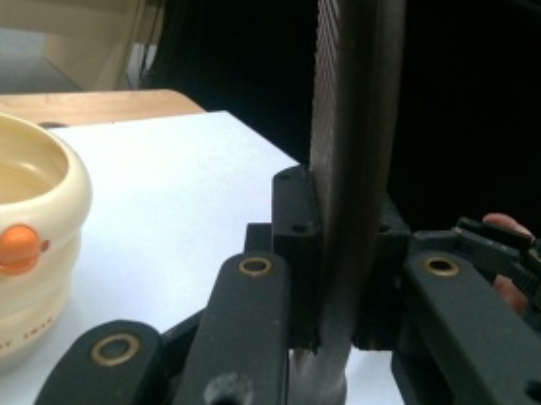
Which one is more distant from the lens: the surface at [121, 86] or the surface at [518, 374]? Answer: The surface at [121, 86] is more distant.
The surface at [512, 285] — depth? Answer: Around 0.308 m.
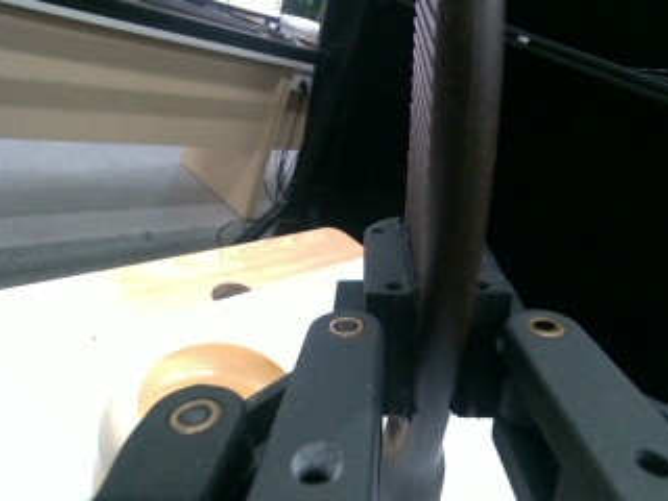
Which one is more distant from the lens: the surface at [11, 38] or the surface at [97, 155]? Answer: The surface at [97, 155] is more distant.
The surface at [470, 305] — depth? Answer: Around 0.074 m.
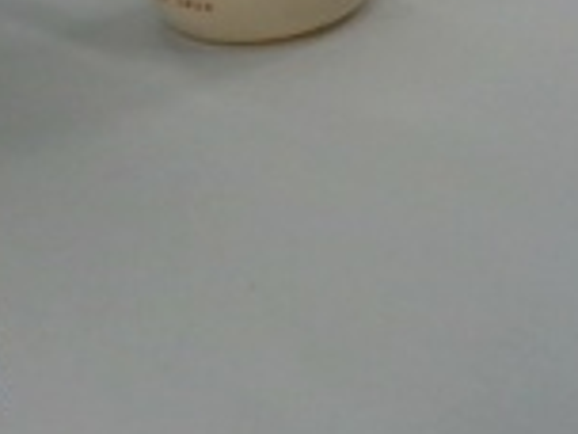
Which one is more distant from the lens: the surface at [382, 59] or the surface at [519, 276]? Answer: The surface at [382, 59] is more distant.
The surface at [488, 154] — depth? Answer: Around 0.259 m.
